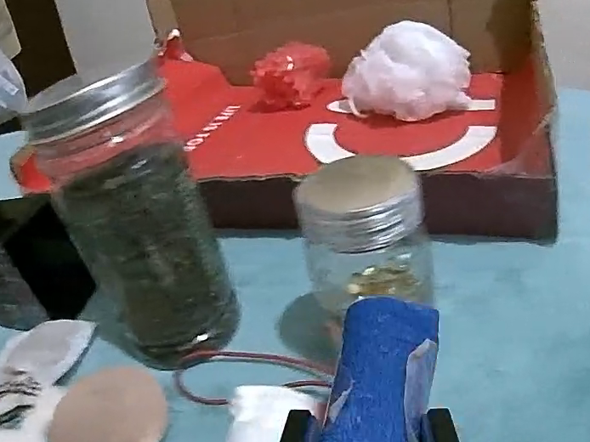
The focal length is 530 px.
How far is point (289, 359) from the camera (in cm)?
21.5
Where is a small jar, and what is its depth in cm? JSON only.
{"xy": [364, 243], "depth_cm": 15.9}
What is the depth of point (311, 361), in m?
0.212
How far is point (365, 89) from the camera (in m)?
0.360
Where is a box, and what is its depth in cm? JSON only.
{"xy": [369, 4], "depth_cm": 41.7}
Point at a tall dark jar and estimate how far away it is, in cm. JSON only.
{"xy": [138, 225], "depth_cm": 17.6}
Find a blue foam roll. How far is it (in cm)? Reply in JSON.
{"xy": [377, 430], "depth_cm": 10.6}
